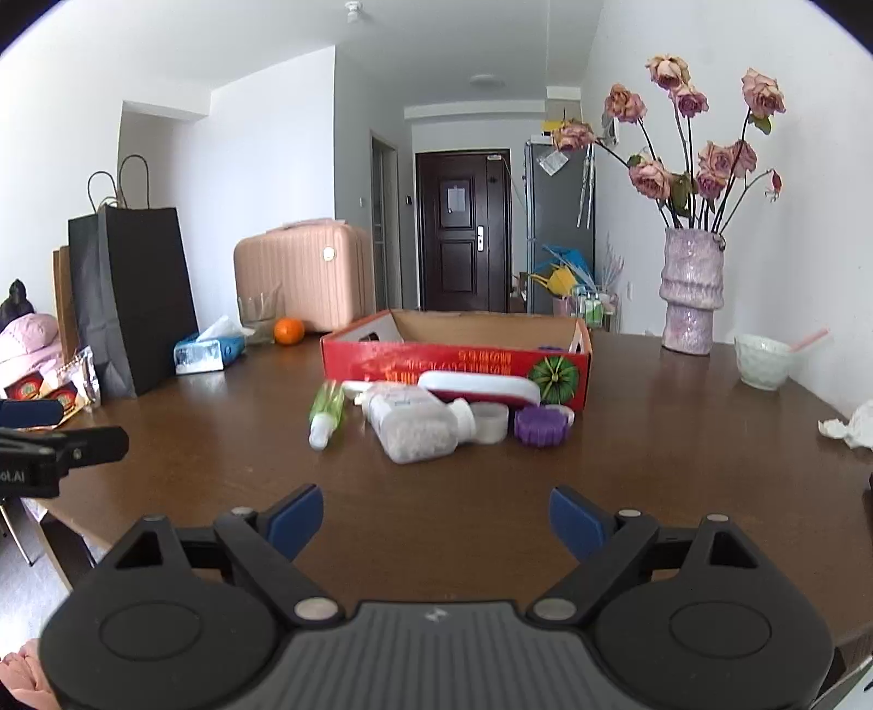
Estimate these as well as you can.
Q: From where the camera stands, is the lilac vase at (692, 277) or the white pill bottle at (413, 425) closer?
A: The white pill bottle is closer.
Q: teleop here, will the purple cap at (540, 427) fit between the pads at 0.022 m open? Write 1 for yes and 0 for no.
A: 0
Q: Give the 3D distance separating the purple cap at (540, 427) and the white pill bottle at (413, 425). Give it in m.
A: Best guess: 0.115 m.
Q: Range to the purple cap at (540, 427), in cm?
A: Its depth is about 36.1 cm.
